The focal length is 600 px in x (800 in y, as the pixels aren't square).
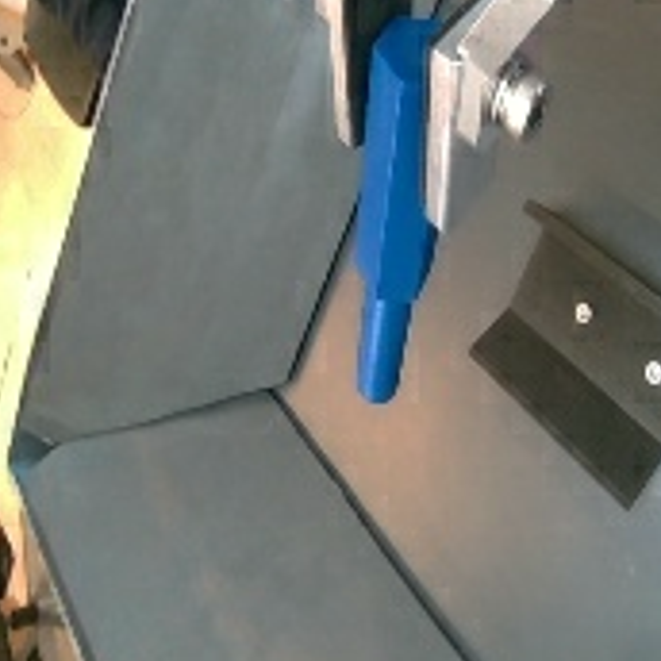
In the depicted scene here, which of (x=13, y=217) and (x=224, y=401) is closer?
(x=224, y=401)

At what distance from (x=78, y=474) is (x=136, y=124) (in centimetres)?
23.5

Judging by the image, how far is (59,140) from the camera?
209.2 centimetres

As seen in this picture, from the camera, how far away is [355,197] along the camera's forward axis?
0.494 m

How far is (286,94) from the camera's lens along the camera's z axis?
18.63 inches

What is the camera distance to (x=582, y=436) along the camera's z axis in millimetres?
352

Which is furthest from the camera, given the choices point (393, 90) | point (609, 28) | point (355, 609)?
point (355, 609)

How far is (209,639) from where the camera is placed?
461 millimetres

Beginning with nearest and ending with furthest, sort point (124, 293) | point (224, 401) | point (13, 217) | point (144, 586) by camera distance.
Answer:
point (144, 586), point (124, 293), point (224, 401), point (13, 217)

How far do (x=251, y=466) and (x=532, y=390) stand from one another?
253mm

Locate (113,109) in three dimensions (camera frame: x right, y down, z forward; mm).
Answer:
(-173, -133, 484)

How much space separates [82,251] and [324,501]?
0.256 metres

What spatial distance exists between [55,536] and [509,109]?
1.685 ft

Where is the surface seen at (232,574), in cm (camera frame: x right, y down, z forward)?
(-7.5, 14.2, 48.2)

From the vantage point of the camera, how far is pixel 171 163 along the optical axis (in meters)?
0.493

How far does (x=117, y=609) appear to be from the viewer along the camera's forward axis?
48.3cm

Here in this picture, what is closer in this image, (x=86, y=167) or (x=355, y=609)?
(x=355, y=609)

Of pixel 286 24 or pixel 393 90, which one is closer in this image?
pixel 393 90

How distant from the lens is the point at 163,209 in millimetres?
503

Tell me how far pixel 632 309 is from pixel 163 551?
1.239ft

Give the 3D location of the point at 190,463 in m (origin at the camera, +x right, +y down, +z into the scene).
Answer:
(-0.120, 0.085, 0.534)

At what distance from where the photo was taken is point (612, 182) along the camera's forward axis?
371 mm

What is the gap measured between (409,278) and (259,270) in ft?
1.183
